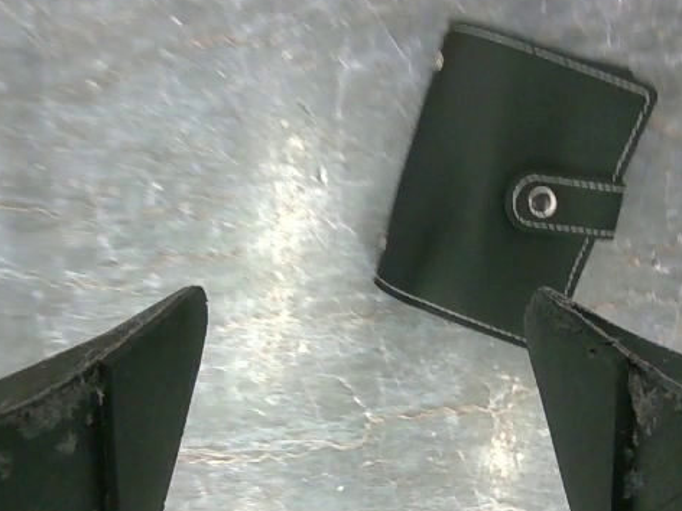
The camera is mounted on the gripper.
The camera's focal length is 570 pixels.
| point (601, 194) observed depth (m) | 0.199 |
| point (528, 169) camera range (m) | 0.202 |
| Distance (point (528, 169), point (507, 231)) (m) | 0.024 |
| distance camera to point (200, 261) (m) | 0.253 |
| which nearer point (516, 384) or point (3, 263) | point (516, 384) |
| point (3, 263) / point (516, 384) distance (m) | 0.240 |
| camera range to point (507, 231) (m) | 0.205 |
